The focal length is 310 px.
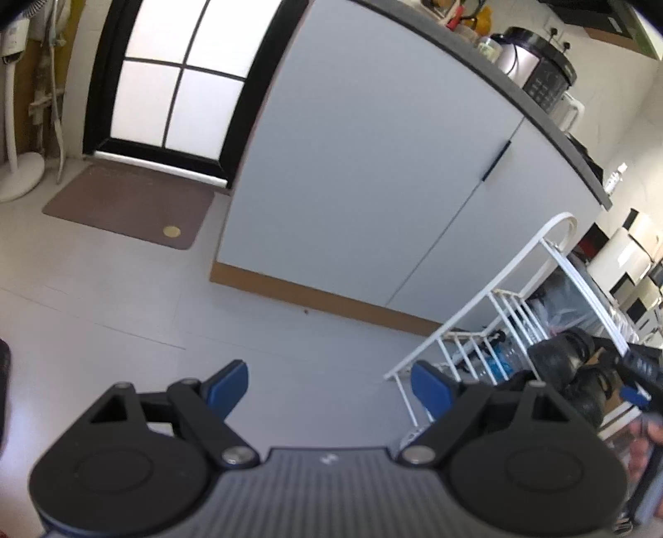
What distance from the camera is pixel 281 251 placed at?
713 millimetres

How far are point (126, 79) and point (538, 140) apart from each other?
4.287 ft

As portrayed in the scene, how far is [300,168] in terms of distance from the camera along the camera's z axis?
568 millimetres

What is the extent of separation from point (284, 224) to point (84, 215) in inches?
26.33

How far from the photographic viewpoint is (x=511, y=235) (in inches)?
27.99

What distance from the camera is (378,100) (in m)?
0.475

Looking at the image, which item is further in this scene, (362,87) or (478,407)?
(362,87)

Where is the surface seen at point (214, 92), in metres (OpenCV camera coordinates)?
(-0.394, -0.693, 0.835)

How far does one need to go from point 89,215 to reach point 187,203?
358mm

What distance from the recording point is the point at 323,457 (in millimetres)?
60

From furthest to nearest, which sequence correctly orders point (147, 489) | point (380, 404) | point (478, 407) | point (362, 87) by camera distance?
point (380, 404), point (362, 87), point (478, 407), point (147, 489)

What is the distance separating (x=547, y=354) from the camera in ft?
1.419

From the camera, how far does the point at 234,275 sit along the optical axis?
766 mm

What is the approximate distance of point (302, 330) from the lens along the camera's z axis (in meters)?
0.807

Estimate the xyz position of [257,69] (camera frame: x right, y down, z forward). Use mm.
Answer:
(-232, -731, 781)

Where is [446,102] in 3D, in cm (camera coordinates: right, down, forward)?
(23.0, -36.9, 47.5)

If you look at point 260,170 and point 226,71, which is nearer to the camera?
point 260,170

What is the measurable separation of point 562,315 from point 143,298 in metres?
1.313

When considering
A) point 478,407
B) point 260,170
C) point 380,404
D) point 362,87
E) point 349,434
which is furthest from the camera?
point 380,404

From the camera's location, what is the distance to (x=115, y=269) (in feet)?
2.144

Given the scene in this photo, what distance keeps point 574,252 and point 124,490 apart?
1.440m

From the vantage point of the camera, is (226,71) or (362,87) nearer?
(362,87)

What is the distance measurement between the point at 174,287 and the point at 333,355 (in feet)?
1.481
